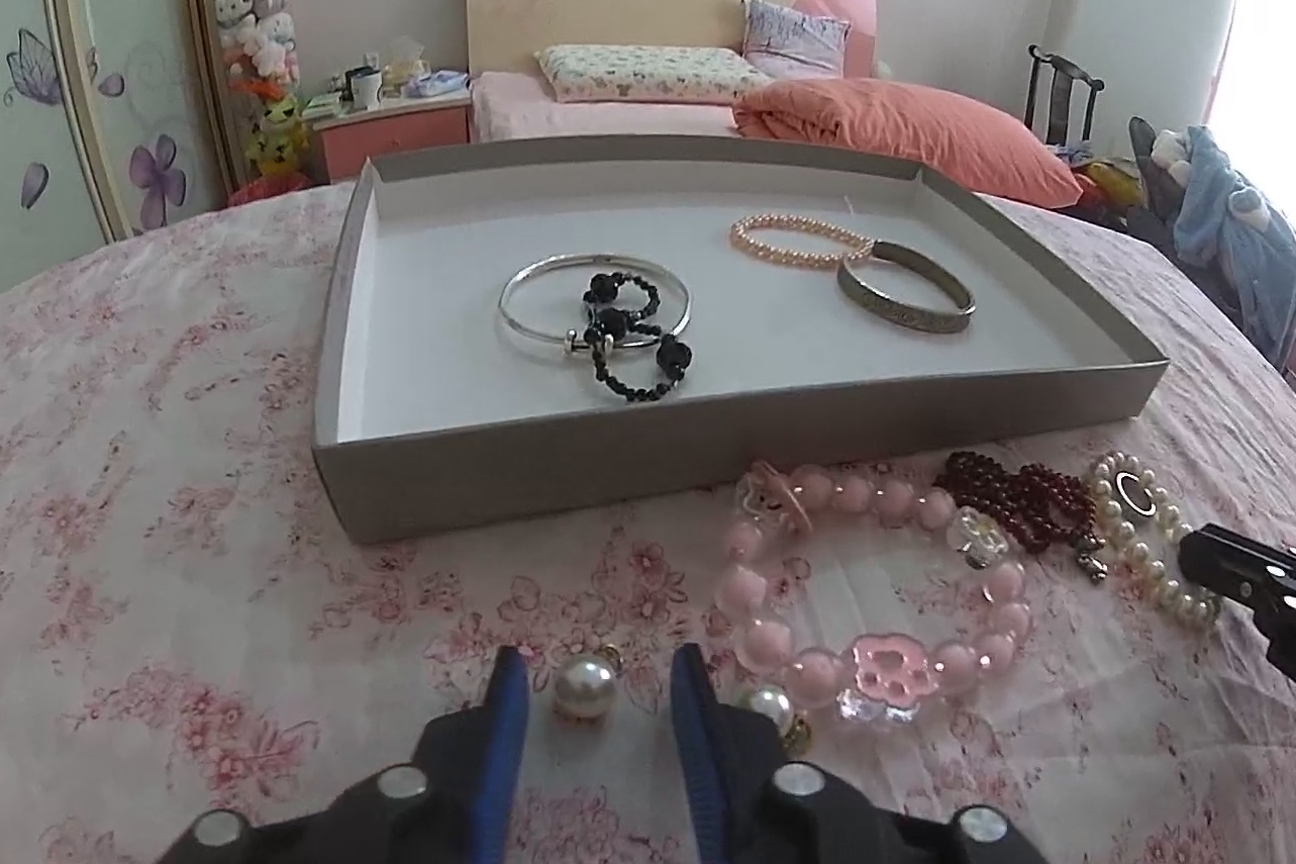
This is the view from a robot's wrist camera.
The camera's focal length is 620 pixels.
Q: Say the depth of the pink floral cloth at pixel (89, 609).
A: I'd estimate 0.13 m.
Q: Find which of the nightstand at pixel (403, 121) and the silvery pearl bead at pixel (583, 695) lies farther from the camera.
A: The nightstand, by depth.
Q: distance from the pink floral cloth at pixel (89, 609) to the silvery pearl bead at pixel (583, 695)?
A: About 0.14 m.
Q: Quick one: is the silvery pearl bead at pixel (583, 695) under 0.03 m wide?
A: yes
